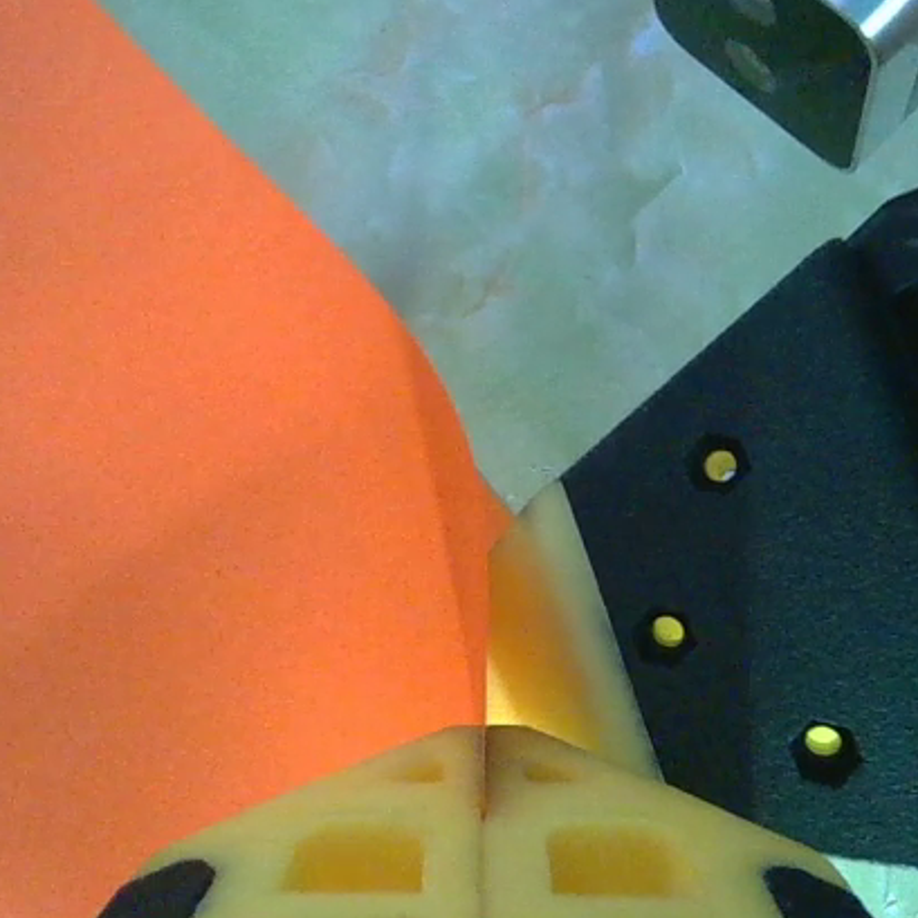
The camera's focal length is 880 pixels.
(1) What is the forward (approach-axis) distance from the jaw tips to the paper near 68,465 in mm?
Solution: 43 millimeters
(2) Work out how much the end effector should move sideways and vertically to point at the paper near 68,465. Give it in mm.
Solution: 63 millimeters to the left, 5 millimeters up
